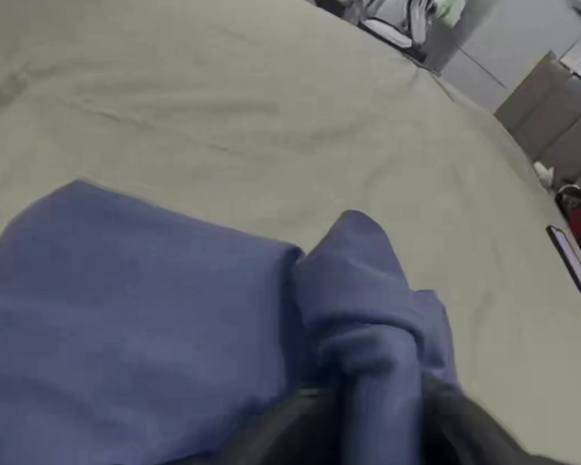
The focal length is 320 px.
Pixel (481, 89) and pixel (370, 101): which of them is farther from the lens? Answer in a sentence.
Of pixel (481, 89) and pixel (370, 101), the camera is farther from pixel (481, 89).
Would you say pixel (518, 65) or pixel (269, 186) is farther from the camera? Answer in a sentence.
Out of pixel (518, 65) and pixel (269, 186), the one further from the camera is pixel (518, 65).
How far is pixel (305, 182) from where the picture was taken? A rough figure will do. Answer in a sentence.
Pixel (305, 182) sits 0.2 m from the camera.
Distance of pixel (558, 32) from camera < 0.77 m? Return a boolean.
false
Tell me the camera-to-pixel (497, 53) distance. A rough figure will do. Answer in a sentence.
Pixel (497, 53) appears at a camera distance of 2.3 m.
